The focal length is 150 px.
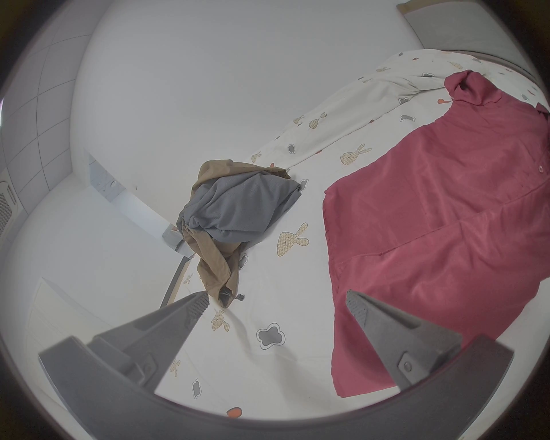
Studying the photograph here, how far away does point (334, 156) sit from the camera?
0.390 m

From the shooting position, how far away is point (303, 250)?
0.263 metres

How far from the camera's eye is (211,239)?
0.349 metres

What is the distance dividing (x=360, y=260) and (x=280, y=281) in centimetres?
14.6

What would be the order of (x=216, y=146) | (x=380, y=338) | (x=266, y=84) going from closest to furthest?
(x=380, y=338) < (x=266, y=84) < (x=216, y=146)

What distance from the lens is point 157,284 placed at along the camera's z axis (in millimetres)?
2054

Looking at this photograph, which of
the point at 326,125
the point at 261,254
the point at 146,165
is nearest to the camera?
the point at 261,254

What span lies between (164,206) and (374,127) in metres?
2.032

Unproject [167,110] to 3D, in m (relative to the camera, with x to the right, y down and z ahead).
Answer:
(-0.844, -0.867, 0.833)

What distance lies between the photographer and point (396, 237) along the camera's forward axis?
0.482ft

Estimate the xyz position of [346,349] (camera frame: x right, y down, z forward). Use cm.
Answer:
(6.3, 11.4, 9.8)

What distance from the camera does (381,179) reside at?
0.699 ft

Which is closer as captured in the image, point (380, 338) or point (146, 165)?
point (380, 338)

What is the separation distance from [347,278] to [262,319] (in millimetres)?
159

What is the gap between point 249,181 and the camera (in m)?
0.368

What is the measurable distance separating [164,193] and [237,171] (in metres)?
1.542

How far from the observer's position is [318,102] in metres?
0.742

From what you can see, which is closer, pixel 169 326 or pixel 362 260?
pixel 169 326

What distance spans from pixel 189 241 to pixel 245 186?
23.4 cm

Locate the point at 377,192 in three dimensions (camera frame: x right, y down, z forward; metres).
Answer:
(0.163, -0.044, 0.204)

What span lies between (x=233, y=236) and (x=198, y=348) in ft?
0.988

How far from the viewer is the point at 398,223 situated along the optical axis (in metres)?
0.154

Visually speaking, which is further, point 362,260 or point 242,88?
point 242,88
